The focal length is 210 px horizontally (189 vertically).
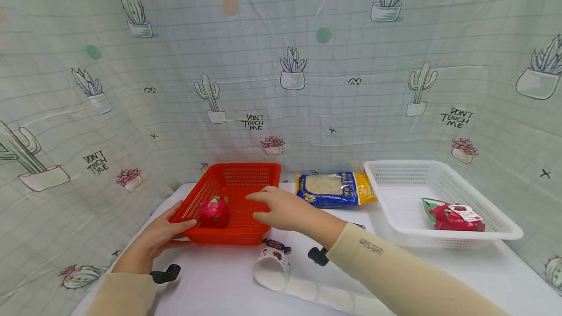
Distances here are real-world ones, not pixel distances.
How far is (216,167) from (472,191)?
80.9 cm

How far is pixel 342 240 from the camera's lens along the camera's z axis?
33.8 cm

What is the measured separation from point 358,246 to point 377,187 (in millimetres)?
360

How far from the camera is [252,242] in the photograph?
559mm

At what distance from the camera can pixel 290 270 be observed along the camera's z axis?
507 millimetres

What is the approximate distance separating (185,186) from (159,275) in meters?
0.46

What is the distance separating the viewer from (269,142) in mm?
742

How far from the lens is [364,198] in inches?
25.80

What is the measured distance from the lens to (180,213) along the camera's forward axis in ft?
1.90

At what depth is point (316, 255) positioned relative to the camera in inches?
16.26

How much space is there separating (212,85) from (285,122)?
0.26 metres

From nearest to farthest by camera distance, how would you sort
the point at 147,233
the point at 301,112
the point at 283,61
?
the point at 147,233, the point at 283,61, the point at 301,112

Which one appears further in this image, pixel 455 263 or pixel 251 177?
pixel 251 177

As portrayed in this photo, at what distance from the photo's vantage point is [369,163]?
753mm

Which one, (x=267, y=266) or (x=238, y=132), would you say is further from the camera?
(x=238, y=132)

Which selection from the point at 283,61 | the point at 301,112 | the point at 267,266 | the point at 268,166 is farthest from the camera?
the point at 268,166

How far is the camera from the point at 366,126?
674 mm

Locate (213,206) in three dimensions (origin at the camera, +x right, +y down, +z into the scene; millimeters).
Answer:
(-180, 150, 599)

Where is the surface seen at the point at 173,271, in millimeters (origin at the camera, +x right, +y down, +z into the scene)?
(-228, 274, 467)

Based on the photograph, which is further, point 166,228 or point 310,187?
point 310,187

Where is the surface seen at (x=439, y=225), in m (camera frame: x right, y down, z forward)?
(0.405, 0.185, 0.537)

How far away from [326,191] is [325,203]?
5.3 centimetres

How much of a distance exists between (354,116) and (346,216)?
346 mm
